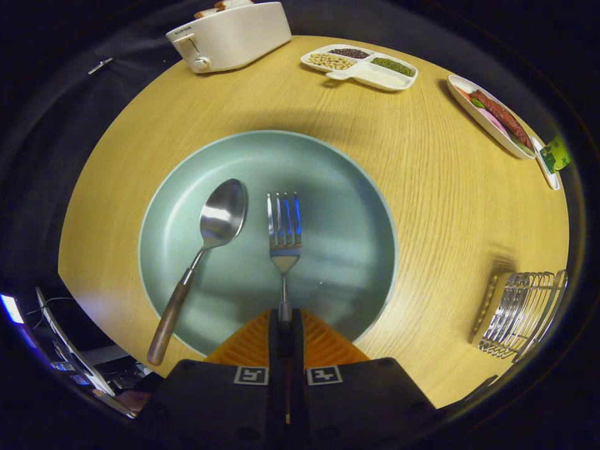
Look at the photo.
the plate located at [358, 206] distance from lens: 5.8 in.
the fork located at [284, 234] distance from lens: 6.0 in.
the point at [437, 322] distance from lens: 5.4 in.
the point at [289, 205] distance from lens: 6.2 in.
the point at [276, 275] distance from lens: 5.9 in.
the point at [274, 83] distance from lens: 8.3 in.
